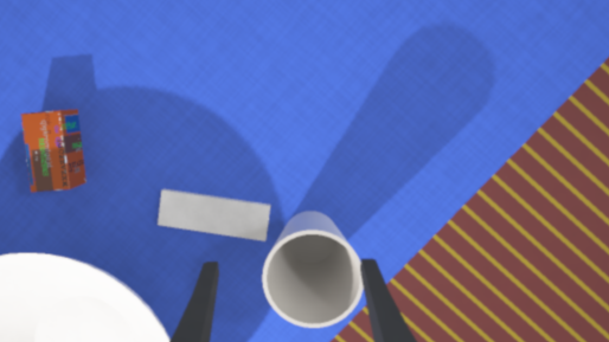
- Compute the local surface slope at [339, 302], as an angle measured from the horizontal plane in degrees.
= 84
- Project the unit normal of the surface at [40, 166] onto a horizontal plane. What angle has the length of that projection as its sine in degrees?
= 0
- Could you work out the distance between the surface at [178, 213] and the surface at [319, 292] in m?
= 0.148
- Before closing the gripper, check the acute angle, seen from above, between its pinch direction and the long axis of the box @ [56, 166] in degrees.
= 87
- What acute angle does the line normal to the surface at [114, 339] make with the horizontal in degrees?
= 90
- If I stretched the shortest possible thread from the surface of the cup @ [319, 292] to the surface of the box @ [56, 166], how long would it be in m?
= 0.186
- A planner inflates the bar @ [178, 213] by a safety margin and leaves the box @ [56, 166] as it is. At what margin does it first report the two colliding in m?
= 0.073
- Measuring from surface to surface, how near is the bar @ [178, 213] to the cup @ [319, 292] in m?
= 0.015
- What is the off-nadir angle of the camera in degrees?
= 9
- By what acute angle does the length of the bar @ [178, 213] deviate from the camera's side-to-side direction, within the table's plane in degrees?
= 8
